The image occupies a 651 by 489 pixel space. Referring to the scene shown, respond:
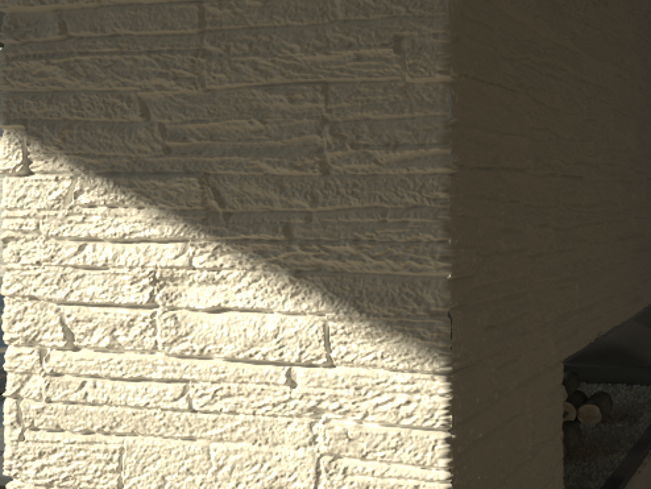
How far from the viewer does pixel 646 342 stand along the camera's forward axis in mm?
4527

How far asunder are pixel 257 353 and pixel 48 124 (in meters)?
0.46

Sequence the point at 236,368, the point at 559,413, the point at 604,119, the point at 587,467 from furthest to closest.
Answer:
the point at 587,467, the point at 604,119, the point at 559,413, the point at 236,368

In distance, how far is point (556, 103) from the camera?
6.64 ft

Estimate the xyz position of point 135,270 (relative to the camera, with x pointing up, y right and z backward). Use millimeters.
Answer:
(-37, -265, -1656)

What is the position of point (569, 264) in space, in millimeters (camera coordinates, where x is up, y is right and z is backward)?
(-36, 446, -2109)

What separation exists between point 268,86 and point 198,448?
51 centimetres

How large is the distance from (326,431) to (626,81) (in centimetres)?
147

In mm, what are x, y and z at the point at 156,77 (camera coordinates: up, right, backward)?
(230, -232, -1623)

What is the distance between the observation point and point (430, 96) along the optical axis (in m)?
1.47

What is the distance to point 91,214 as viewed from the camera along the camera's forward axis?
1684 mm

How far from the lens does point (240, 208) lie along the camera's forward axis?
1.59 metres

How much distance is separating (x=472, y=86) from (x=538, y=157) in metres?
0.38

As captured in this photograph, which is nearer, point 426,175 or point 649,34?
point 426,175

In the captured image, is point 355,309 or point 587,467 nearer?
point 355,309

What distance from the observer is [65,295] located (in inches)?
67.0

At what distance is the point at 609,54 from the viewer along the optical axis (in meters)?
2.46

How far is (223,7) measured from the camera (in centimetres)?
159

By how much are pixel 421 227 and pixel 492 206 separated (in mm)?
190

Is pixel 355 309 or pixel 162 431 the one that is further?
pixel 162 431

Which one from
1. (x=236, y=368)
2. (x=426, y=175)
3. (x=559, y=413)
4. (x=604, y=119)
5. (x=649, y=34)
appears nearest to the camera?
(x=426, y=175)

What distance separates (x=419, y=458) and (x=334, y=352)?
0.58 feet

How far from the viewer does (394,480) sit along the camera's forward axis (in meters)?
1.52
